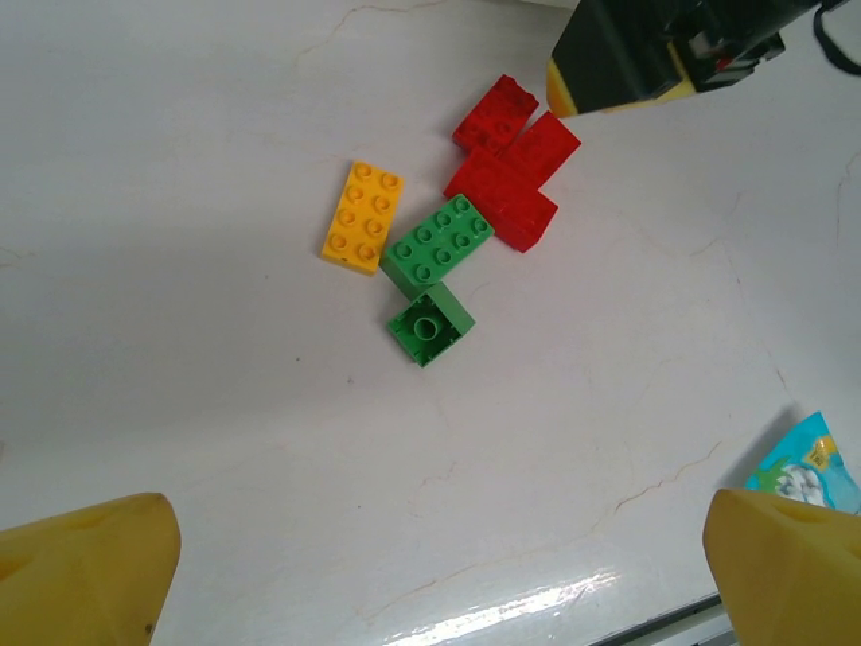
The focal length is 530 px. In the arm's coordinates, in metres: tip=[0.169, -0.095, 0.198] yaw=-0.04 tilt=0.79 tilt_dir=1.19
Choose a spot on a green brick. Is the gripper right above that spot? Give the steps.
Green brick: pixel (437, 245)
Spot straight below the gripper: (320, 493)
Error right in the image ≈ 0.058 m
Error up in the image ≈ 0.132 m
Image right, in the arm's axes = (cos(yaw), sin(yaw)) = (cos(-0.04), sin(-0.04)) = (0.999, -0.040)
Image up, in the arm's axes = (-sin(yaw), cos(yaw)) = (0.040, 0.999)
Move = error right * image right + error up * image up = 0.058 * (0.999, -0.040) + 0.132 * (0.040, 0.999) = (0.063, 0.130) m
New position = tip + move = (0.169, -0.095) + (0.063, 0.130) = (0.232, 0.035) m
Distance to move = sqrt(0.063^2 + 0.130^2) = 0.144 m
Lined up (within 0.02 m)? 0.144 >= 0.02, so no
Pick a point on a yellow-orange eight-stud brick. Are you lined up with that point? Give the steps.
Yellow-orange eight-stud brick: pixel (359, 228)
Spot straight below the gripper: (320, 493)
Error right in the image ≈ 0.014 m
Error up in the image ≈ 0.142 m
Image right, in the arm's axes = (cos(yaw), sin(yaw)) = (cos(-0.04), sin(-0.04)) = (0.999, -0.040)
Image up, in the arm's axes = (-sin(yaw), cos(yaw)) = (0.040, 0.999)
Move = error right * image right + error up * image up = 0.014 * (0.999, -0.040) + 0.142 * (0.040, 0.999) = (0.020, 0.141) m
New position = tip + move = (0.169, -0.095) + (0.020, 0.141) = (0.189, 0.046) m
Distance to move = sqrt(0.020^2 + 0.141^2) = 0.142 m
Lined up (within 0.02 m)? 0.142 >= 0.02, so no
